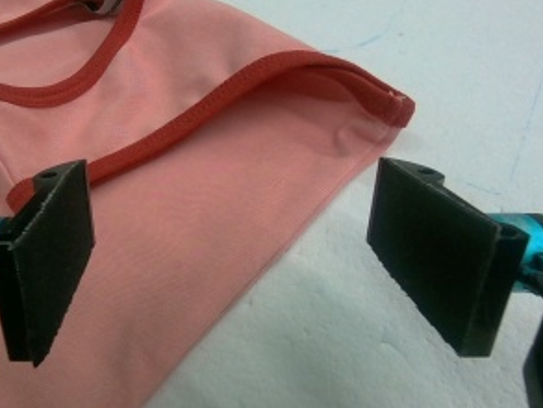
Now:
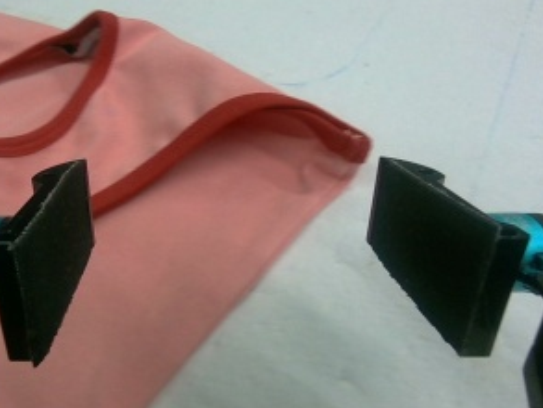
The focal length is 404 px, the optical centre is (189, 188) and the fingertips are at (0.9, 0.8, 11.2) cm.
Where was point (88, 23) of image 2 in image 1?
out of view
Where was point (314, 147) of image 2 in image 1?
[351, 110]
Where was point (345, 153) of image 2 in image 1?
[386, 116]
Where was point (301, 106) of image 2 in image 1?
[342, 65]
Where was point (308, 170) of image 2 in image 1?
[344, 134]
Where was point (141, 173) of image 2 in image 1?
[171, 130]
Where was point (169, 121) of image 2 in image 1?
[200, 78]
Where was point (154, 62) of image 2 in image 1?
[184, 18]
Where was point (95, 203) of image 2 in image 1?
[122, 158]
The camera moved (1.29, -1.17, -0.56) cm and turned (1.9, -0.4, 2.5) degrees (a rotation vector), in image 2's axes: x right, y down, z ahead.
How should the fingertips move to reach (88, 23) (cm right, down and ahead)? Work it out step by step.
In image 1: out of view, so can't triangulate
Depth by eye ~ 22.2 cm
Right of the camera = (x - centre x) * depth / focal length = (88 - 189) * 22.2 / 404 = -5.5 cm
Down from the camera = (y - centre y) * depth / focal length = (23 - 188) * 22.2 / 404 = -9.1 cm
From the fingertips = (right, down, depth) - fingertips = (-5.5, -9.1, 22.2) - (0.9, 0.8, 11.2) = (-6.4, -9.9, 11.0) cm
Between the fingers? no
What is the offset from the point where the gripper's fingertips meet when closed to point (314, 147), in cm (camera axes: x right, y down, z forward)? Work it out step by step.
In image 1: (351, 110)
Lens distortion: small
With the camera's turn undone = (351, 110) rotated by (-1.9, 0.4, -2.5) degrees = (350, 117)
Shift in x = 350 - 314 = 36 px
Pixels from centre = 350 - 189 = 161 px
Depth = (focal length * move right - pixels from centre * move ahead) / shift = (404 * 1.29 - 161 * (-0.56)) / 36 = (521.16 - (-90.16)) / 36 = 611.32 / 36 = 17.0 cm
Right of the camera = (x - centre x) * depth / focal length = (314 - 189) * 17.0 / 404 = 5.3 cm
Down from the camera = (y - centre y) * depth / focal length = (147 - 188) * 17.0 / 404 = -1.7 cm
From the fingertips = (right, down, depth) - fingertips = (5.3, -1.7, 17.0) - (0.9, 0.8, 11.2) = (4.4, -2.5, 5.8) cm
Between the fingers? no
